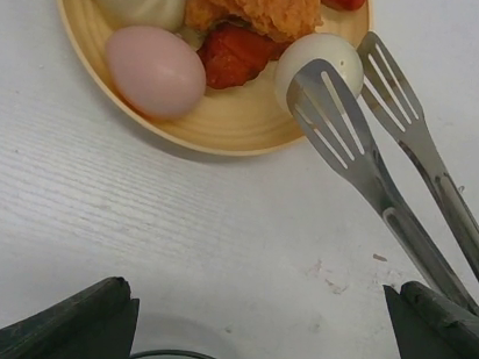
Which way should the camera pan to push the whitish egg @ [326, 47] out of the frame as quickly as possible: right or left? left
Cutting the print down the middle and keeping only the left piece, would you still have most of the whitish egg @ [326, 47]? no
